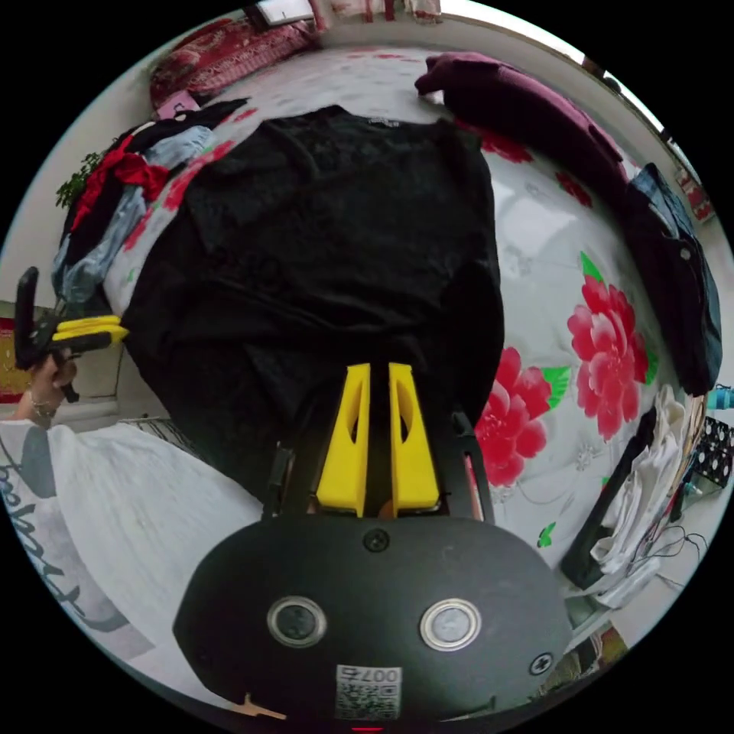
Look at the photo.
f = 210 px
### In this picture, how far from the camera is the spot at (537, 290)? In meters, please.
The spot at (537, 290) sits about 0.193 m away.

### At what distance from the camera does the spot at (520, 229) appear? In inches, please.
About 7.7 in.

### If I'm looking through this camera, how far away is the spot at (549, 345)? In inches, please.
Close to 7.5 in.

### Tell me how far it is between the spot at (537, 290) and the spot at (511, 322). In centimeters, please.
The distance is about 6.2 cm.

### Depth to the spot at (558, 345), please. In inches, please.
Roughly 7.5 in from the viewpoint.

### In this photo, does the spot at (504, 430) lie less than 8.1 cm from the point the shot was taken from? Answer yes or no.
no

